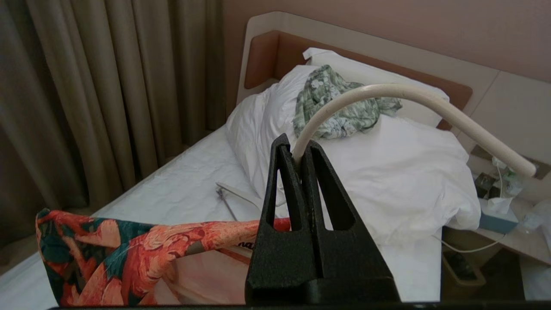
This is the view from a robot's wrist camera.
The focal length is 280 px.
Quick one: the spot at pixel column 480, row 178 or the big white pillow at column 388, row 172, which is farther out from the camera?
The spot at pixel column 480, row 178
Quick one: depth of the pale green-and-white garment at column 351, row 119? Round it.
98cm
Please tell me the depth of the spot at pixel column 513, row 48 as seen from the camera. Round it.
127cm
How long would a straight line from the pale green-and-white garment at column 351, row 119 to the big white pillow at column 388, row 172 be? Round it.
24cm
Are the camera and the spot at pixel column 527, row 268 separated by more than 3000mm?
No
